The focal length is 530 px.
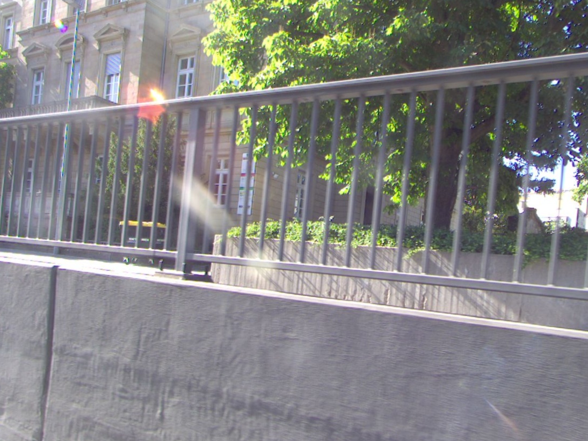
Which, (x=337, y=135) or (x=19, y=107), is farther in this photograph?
(x=19, y=107)

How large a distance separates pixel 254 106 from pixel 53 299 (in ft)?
5.24

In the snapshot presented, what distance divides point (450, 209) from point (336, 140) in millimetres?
8947

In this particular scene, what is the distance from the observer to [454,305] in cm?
759

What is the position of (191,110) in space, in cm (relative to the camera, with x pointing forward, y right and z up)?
(311, -57, 59)

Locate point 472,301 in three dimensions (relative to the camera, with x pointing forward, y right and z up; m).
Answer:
(7.43, 2.58, -1.11)

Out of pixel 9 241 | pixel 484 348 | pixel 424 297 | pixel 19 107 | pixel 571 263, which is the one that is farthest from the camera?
pixel 19 107

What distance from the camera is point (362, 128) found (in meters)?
2.48

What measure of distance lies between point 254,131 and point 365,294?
19.3 feet

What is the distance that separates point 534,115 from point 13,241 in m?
3.61

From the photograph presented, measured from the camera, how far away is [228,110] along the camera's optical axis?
10.1ft

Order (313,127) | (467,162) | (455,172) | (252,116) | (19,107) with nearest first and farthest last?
(467,162), (313,127), (252,116), (455,172), (19,107)

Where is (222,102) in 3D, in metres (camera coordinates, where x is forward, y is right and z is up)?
(3.00, -0.39, 0.62)

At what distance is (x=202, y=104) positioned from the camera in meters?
3.05

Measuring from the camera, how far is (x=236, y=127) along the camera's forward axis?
3005mm

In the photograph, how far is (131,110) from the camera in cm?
337

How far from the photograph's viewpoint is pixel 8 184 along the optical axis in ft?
13.8

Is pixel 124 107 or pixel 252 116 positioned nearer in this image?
pixel 252 116

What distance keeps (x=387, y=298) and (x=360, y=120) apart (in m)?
5.89

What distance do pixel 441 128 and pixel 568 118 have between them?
0.50 m

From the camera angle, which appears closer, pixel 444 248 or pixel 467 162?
pixel 467 162

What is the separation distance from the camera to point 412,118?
238 cm

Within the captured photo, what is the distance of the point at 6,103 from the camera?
92.1ft
